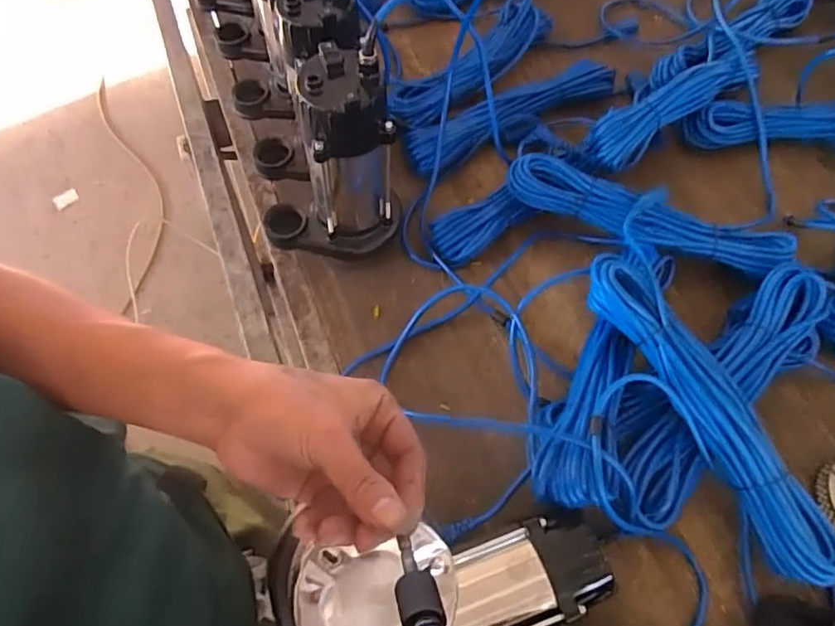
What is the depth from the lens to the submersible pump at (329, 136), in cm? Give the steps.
Edges: (362, 48), (333, 256)
Physical size across the line of sight: about 24.4 cm
Size in the image = sqrt((362 - 333)^2 + (256 - 48)^2) = 210 px
Focal length: about 570 px
Distance from the camera = focal length * physical size / size in the image = 570 * 24.4 / 210 = 66.2 cm
